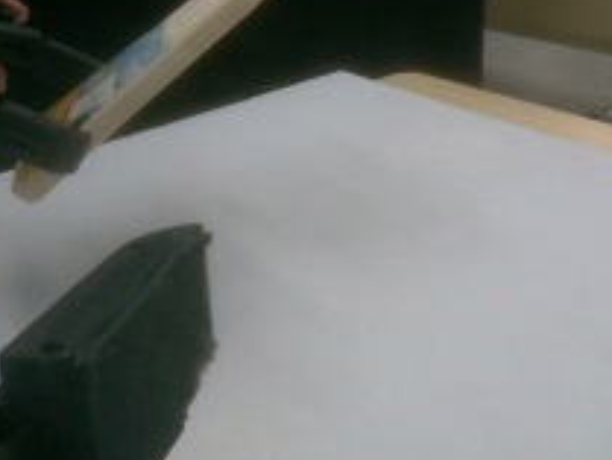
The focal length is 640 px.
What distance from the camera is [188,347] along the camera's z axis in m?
0.09

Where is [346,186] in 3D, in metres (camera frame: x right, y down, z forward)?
(0.032, -0.033, 0.474)

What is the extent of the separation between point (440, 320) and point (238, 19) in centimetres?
18.0

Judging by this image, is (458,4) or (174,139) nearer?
(174,139)

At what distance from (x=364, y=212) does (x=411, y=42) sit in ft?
4.30

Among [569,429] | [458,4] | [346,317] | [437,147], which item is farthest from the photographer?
[458,4]

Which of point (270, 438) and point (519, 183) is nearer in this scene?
point (270, 438)

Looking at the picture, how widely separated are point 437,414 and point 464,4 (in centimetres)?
138.8

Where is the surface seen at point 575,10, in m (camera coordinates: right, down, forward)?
(0.791, -0.647, 1.765)

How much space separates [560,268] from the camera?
35.2 centimetres

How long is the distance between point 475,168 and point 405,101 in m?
0.17

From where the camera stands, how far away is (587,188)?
42.6 cm

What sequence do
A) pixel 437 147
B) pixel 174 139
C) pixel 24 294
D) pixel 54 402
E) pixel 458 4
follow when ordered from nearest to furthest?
pixel 54 402
pixel 24 294
pixel 437 147
pixel 174 139
pixel 458 4

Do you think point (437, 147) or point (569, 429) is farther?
point (437, 147)

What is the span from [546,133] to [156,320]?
0.54 meters

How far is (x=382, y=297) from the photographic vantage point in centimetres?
35.2

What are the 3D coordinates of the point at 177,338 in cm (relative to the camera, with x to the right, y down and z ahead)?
(-1.6, 1.4, 8.7)

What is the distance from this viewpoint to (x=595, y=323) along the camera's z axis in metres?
0.31

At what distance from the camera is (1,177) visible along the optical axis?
564 mm

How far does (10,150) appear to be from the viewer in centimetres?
31.2

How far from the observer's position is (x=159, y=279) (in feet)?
0.27

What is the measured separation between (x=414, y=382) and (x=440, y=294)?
0.231 feet

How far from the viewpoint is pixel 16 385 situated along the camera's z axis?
0.07 meters
